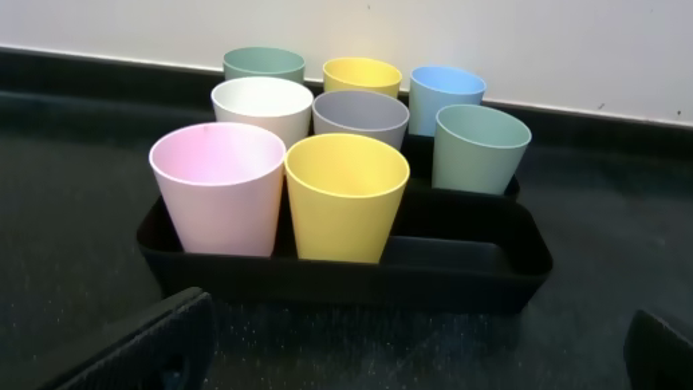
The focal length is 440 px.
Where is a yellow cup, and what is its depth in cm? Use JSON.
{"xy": [346, 169], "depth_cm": 29.8}
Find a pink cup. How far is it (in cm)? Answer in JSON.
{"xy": [215, 161], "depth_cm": 27.8}
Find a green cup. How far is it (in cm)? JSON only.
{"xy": [471, 125], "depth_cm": 37.5}
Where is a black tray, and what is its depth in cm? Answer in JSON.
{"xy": [432, 271], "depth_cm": 26.3}
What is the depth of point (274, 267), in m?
0.255
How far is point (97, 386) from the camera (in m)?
0.068
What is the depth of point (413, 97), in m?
0.421
